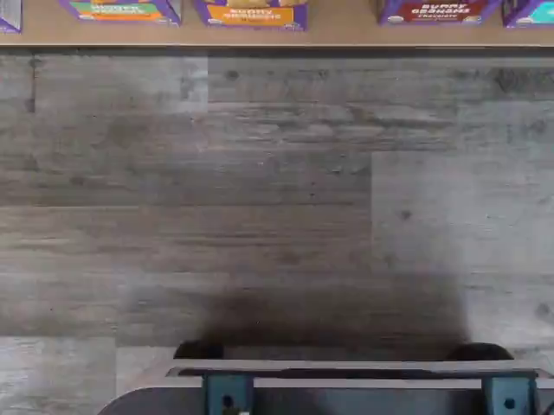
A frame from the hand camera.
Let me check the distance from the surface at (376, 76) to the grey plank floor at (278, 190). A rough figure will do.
9 inches
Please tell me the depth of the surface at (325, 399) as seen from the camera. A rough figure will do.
19 inches
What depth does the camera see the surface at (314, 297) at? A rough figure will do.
31 inches
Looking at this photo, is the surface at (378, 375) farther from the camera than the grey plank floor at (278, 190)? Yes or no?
no
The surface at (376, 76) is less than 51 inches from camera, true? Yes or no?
yes
